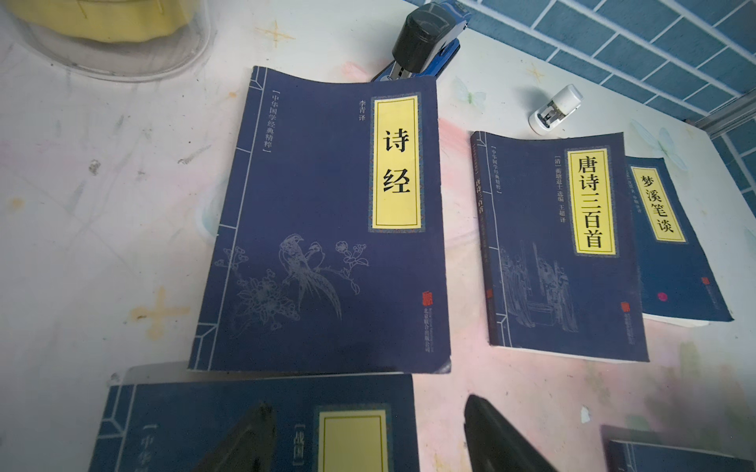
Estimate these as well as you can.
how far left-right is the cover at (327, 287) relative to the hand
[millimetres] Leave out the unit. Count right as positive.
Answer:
-24
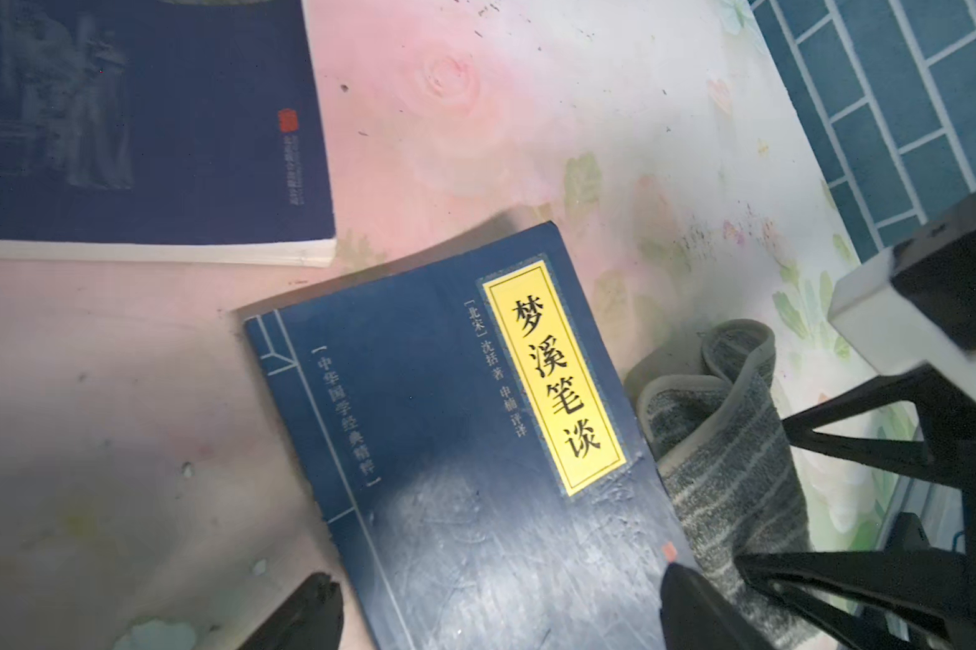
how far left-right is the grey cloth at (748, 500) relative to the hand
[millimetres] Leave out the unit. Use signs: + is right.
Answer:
121
